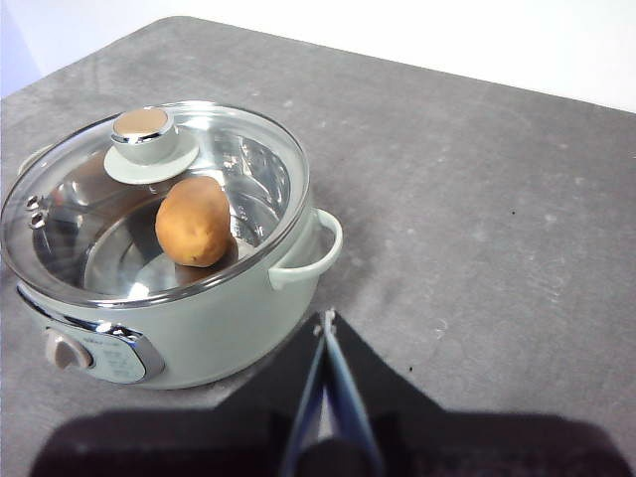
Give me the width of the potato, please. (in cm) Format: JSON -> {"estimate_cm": 6.1}
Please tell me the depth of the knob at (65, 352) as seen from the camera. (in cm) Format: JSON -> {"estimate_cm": 31.4}
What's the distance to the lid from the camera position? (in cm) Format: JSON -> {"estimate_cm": 41.0}
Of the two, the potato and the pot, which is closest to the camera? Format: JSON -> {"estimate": "pot"}
